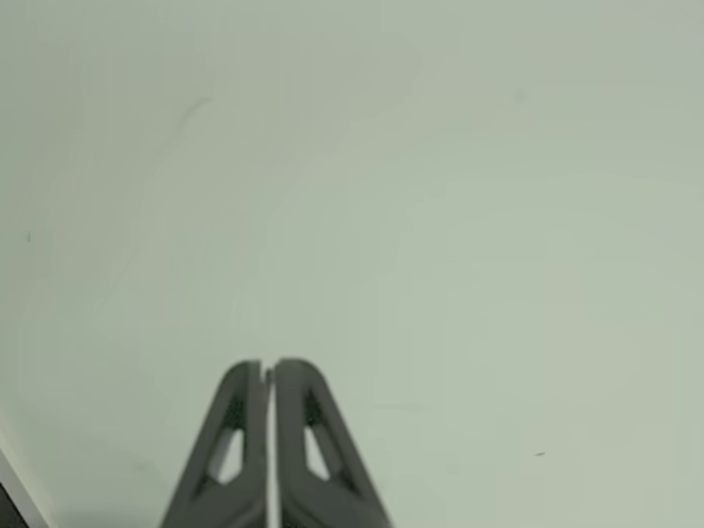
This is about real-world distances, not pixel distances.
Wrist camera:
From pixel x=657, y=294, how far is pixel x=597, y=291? 5.0 cm
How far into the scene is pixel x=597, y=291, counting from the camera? 66.0 cm
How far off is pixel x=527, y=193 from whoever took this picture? 61.6 cm
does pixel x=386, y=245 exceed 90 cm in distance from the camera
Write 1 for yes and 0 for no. 0
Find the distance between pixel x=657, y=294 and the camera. 66.4 cm
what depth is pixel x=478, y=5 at 54.8 cm
